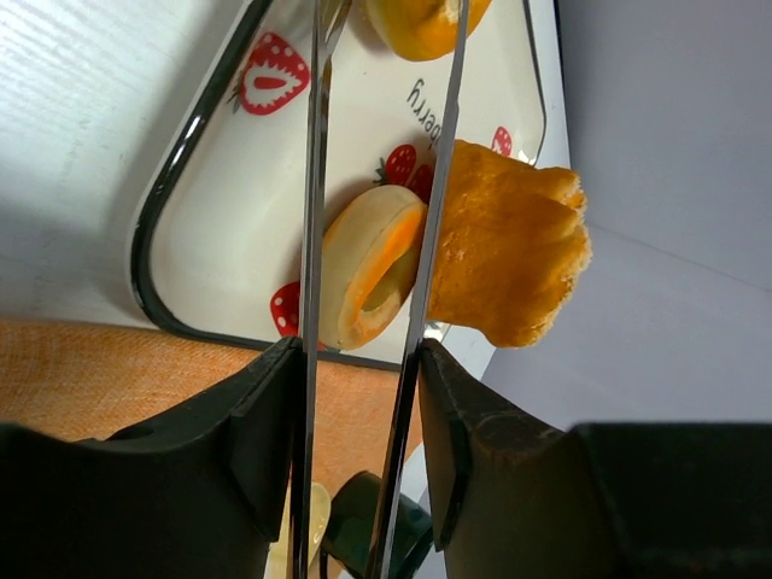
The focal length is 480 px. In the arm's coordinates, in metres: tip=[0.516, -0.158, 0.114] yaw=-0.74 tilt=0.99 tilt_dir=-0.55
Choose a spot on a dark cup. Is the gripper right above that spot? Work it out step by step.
Dark cup: pixel (352, 518)
Going straight down, the gripper lands at: (180, 255)
Error right in the image ≈ 0.060 m
Error up in the image ≈ -0.324 m
Image right, in the arm's axes = (cos(yaw), sin(yaw)) = (cos(-0.74), sin(-0.74)) = (0.738, -0.674)
Image up, in the arm's axes = (-sin(yaw), cos(yaw)) = (0.674, 0.738)
Move = error right · image right + error up · image up = 0.060 · (0.738, -0.674) + (-0.324) · (0.674, 0.738) = (-0.174, -0.280) m
Goal = tip + move = (0.516, -0.158) + (-0.174, -0.280) = (0.342, -0.438) m
Distance to move = √((-0.174)² + (-0.280)²) = 0.330 m
Lined up (within 0.02 m)? 0.330 ≥ 0.02, so no
